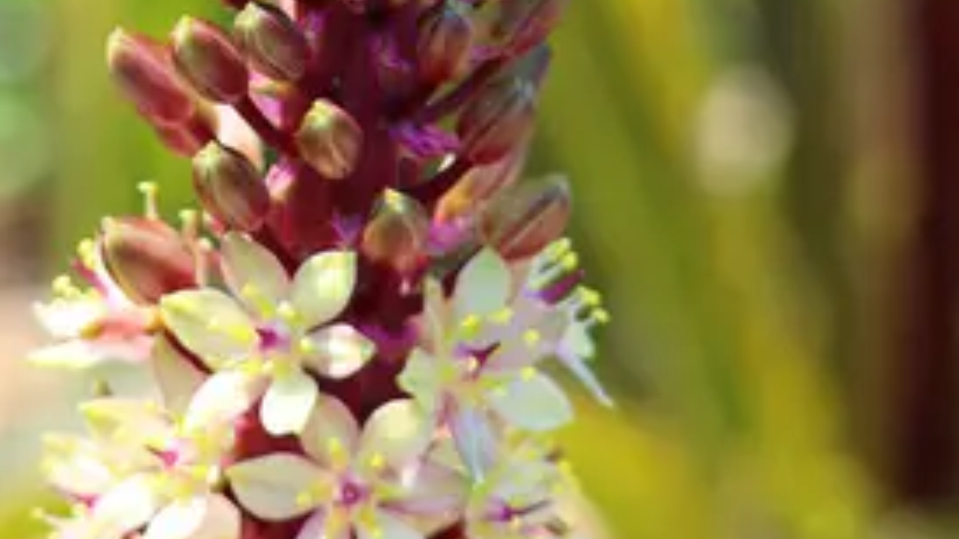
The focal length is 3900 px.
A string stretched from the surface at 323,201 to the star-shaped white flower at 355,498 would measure 29 millimeters.
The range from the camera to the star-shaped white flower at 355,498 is 369 millimeters.
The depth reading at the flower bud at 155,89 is 390 millimeters.
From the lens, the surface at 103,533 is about 376 millimeters away.
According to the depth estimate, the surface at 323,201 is 380 millimeters from the camera.
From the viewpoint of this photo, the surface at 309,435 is 371 millimeters away.
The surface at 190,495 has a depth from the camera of 373 millimeters.
